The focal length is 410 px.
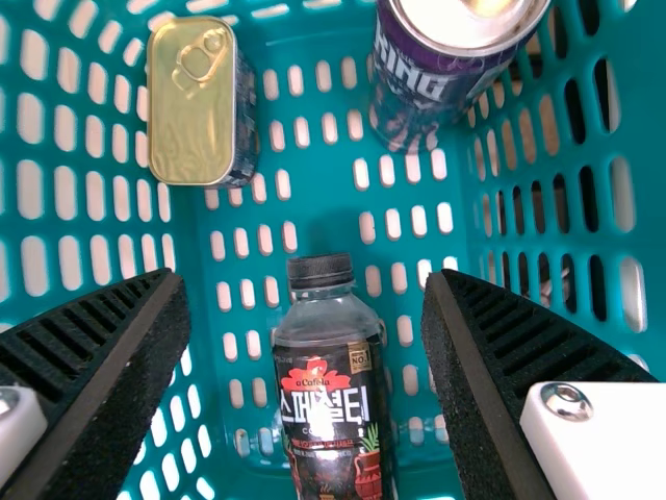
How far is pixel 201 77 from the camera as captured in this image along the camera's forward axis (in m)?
0.242

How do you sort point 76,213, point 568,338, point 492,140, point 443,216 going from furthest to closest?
point 443,216 → point 492,140 → point 76,213 → point 568,338

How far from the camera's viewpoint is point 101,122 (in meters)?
0.220

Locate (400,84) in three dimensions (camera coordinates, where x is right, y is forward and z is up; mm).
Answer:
(27, 165, 65)

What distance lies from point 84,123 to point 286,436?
20.3 centimetres

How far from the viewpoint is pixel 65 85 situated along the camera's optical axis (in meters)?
0.198

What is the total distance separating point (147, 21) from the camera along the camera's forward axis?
0.237 m

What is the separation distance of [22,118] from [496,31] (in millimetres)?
194

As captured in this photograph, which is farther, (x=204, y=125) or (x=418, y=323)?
(x=418, y=323)

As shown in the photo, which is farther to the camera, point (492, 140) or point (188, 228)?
point (188, 228)

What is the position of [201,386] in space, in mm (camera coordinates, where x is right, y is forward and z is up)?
(-91, 280, -99)

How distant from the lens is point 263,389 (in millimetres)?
296

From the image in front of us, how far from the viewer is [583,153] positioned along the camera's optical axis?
151 millimetres

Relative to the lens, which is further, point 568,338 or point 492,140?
point 492,140

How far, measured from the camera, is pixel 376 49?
0.531ft

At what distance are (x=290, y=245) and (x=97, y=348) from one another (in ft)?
0.686

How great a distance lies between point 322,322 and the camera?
22.8 cm

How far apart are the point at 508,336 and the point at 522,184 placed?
0.132 meters

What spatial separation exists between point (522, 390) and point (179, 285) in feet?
0.285

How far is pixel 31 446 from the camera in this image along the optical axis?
6.2cm

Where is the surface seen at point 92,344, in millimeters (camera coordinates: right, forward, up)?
(-51, 85, -21)

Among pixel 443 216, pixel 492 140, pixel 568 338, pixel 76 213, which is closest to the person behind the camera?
pixel 568 338

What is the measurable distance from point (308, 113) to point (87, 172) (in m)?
0.145
